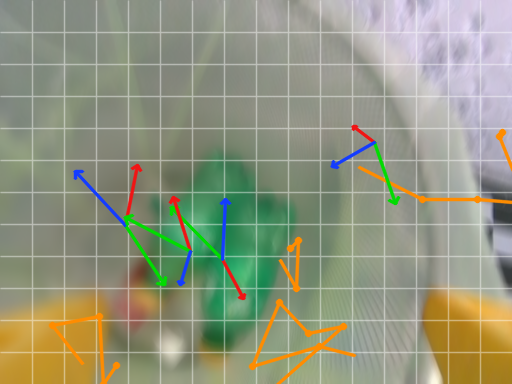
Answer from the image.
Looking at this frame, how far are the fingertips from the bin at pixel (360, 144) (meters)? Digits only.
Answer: 0.114
